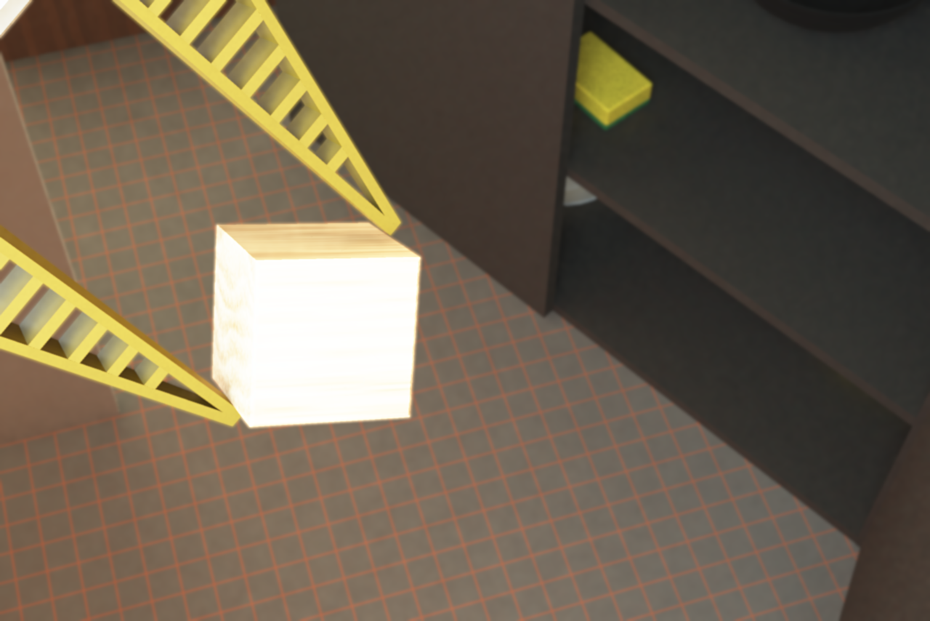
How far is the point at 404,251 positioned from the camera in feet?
1.090

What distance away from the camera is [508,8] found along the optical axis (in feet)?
4.268

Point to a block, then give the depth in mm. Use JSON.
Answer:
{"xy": [314, 322], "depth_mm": 322}

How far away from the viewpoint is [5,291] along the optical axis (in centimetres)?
31.6

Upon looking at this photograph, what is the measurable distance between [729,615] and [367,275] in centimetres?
116.1

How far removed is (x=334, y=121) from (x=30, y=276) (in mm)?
69

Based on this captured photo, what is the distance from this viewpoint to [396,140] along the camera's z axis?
5.216 ft

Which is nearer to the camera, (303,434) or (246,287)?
(246,287)

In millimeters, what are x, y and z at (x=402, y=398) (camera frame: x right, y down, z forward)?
(-13, 19, 335)

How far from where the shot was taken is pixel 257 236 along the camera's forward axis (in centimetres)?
33.6

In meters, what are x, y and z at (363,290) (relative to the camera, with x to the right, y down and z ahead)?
(-0.021, -0.004, 0.325)

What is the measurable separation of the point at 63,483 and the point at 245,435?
0.178 meters

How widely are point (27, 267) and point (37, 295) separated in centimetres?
107.5

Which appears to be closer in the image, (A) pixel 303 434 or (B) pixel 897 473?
(B) pixel 897 473

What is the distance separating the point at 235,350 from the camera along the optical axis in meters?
0.334

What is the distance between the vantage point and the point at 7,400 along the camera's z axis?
57.23 inches

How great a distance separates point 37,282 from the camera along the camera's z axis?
30.8 centimetres

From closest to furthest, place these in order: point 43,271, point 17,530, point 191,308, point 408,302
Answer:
point 43,271, point 408,302, point 17,530, point 191,308
